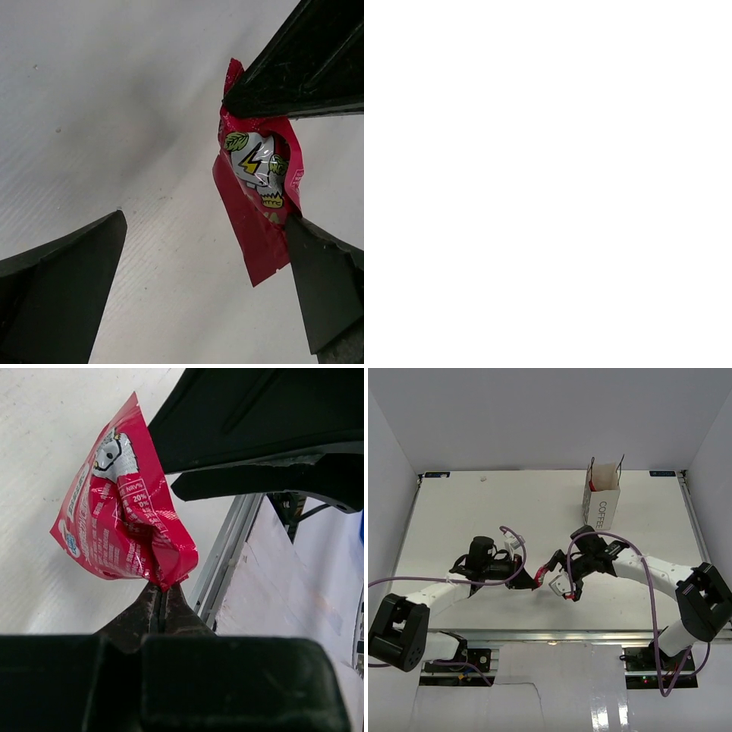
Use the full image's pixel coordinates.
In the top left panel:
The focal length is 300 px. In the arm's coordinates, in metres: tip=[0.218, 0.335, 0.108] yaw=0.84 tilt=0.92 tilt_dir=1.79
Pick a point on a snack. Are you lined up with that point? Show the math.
Snack: pixel (258, 197)
Spot straight below the gripper: (136, 191)
Error right in the picture ≈ 0.014 m
Error up in the picture ≈ 0.014 m, ignoring height (the point only appears below the landing spot because of the viewpoint)
Picture right, in the arm's axes = (cos(yaw), sin(yaw)) = (cos(0.84), sin(0.84)) = (0.667, 0.745)
Picture up, in the arm's axes = (-sin(yaw), cos(yaw)) = (-0.745, 0.667)
Move = error right * picture right + error up * picture up = 0.014 * (0.667, 0.745) + 0.014 * (-0.745, 0.667) = (-0.001, 0.020) m
New position = tip + move = (0.218, 0.335) + (-0.001, 0.020) = (0.217, 0.355) m
Length of the move = sqrt((-0.001)^2 + 0.020^2) = 0.02002 m
Lined up (within 0.02 m)? 0.02002 >= 0.02, so no
